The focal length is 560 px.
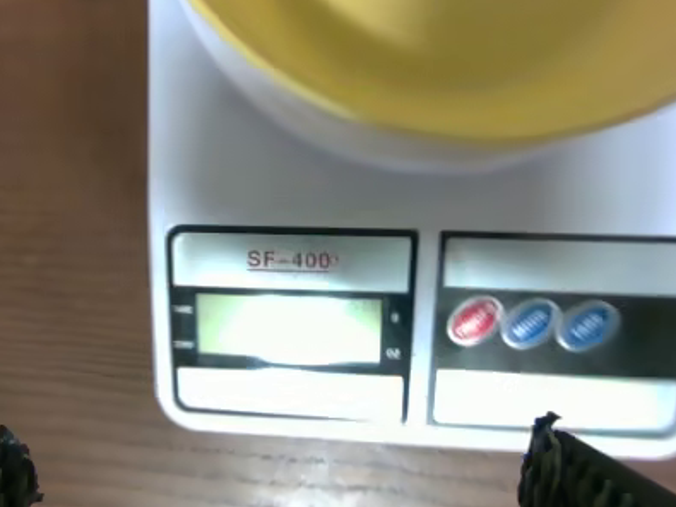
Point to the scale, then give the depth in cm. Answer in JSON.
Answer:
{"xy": [183, 163], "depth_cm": 14.7}

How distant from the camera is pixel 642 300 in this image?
153mm

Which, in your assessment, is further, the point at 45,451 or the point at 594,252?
the point at 45,451

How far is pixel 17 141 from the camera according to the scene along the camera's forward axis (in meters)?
0.169

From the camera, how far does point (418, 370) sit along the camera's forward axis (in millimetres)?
157

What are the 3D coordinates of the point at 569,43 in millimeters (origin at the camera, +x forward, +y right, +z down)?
(125, 49, -45)

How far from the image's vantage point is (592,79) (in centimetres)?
10.7

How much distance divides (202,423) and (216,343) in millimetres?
26

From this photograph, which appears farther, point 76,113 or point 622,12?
point 76,113

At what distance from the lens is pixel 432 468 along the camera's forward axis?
0.176m

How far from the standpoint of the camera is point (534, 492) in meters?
0.095

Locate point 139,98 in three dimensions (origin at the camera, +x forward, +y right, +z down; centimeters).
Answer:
(16.8, -6.2, -4.8)

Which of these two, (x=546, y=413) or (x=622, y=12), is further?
(x=546, y=413)

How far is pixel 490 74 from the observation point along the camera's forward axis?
0.125 m

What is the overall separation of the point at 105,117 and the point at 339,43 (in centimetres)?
8.5

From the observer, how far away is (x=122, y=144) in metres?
0.169

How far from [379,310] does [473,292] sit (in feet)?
0.083

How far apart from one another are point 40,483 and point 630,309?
0.622ft
